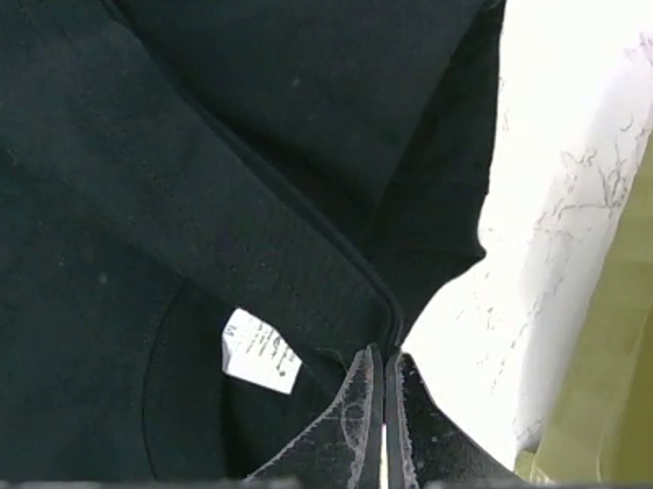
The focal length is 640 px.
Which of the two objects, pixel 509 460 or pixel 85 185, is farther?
pixel 509 460

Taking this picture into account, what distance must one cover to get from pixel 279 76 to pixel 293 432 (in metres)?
0.13

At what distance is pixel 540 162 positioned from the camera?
259 millimetres

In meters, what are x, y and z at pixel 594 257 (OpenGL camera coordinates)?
(0.115, -0.006, -0.265)

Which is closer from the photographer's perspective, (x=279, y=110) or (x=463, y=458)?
(x=463, y=458)

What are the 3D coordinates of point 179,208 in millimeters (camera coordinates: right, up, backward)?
(-45, 11, -205)

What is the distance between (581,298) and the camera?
265 mm

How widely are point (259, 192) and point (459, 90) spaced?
0.09 m

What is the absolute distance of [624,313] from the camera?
21.3 centimetres

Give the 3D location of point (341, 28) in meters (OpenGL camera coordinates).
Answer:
(0.005, 0.071, -0.217)

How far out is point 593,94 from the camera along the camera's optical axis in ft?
0.86

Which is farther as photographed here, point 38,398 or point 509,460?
point 509,460

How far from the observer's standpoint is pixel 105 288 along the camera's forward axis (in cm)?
22.7

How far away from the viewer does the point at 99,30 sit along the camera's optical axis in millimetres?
204

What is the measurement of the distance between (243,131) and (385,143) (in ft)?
0.16

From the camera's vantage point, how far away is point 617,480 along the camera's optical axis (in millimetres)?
187

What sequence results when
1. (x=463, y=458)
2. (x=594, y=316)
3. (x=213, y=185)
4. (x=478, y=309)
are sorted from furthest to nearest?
1. (x=478, y=309)
2. (x=594, y=316)
3. (x=213, y=185)
4. (x=463, y=458)

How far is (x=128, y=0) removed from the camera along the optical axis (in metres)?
0.21

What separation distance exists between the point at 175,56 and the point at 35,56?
0.04 metres

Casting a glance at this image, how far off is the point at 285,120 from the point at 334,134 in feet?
0.06

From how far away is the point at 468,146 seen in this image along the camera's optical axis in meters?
0.25

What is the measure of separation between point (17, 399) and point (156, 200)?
8.5 cm

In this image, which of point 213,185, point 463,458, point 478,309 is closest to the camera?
point 463,458
